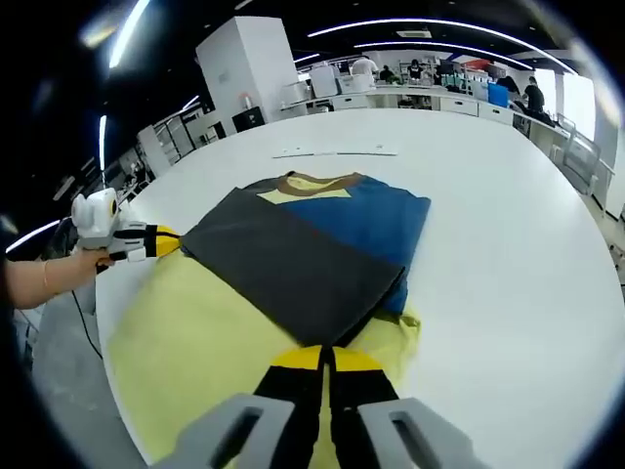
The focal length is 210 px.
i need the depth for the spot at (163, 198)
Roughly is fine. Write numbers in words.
Five hundred thirty-nine millimetres
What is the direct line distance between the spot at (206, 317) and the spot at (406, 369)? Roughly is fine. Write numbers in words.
One hundred seventy-six millimetres
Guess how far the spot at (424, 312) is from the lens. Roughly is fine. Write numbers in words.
One hundred thirty-three millimetres
